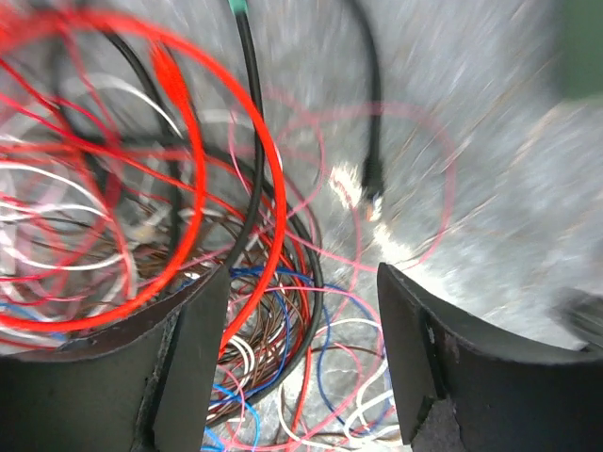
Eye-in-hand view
<question>please estimate depth for the point at (x=59, y=88)
Answer in mm. Number only.</question>
<answer>218</answer>
<question>What's the depth of the point at (x=373, y=417) in this frame, in mm? Number only.</question>
<answer>263</answer>
<question>Give me the depth of the point at (x=318, y=20). Answer in mm. Number only.</question>
<answer>230</answer>
<question>The point at (x=198, y=307) or the point at (x=247, y=95), which one's closer?</question>
<answer>point at (x=198, y=307)</answer>
<question>depth from camera for the point at (x=366, y=250)
Answer in mm. Number only.</question>
<answer>250</answer>
